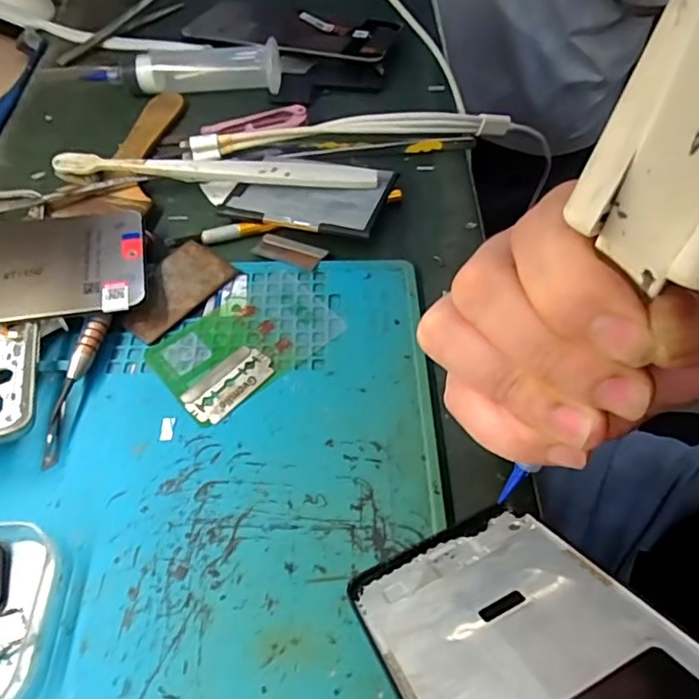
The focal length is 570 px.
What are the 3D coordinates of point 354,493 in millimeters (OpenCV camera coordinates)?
(2, 59, 235)

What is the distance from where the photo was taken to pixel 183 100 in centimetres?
39.4

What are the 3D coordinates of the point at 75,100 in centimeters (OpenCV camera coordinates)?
(-18.8, -17.1, 39.4)

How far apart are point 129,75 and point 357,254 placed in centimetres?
21.8

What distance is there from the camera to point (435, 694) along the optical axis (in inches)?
6.27

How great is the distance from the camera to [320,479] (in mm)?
238

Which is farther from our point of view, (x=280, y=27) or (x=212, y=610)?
(x=280, y=27)

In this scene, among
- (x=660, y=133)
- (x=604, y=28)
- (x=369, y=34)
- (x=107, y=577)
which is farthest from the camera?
(x=604, y=28)

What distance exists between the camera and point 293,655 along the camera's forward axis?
201 millimetres

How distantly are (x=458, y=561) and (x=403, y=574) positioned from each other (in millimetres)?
20

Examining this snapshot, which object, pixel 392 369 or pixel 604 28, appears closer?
pixel 392 369

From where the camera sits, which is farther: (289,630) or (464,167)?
(464,167)

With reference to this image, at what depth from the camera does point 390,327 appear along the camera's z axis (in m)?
0.28

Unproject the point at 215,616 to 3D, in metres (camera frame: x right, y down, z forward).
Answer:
(-0.048, 0.096, 0.208)

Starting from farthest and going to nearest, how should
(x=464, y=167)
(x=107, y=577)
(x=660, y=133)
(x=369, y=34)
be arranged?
(x=369, y=34) → (x=464, y=167) → (x=107, y=577) → (x=660, y=133)

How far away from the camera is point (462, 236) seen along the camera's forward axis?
1.060 feet

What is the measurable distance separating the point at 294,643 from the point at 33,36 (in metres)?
0.46

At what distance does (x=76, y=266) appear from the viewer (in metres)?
0.28

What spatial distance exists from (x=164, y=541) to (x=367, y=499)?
3.19 inches

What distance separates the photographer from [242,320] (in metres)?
0.29

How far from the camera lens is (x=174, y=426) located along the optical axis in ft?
0.82

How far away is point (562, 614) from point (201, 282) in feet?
0.72

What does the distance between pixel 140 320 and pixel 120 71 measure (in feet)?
0.69
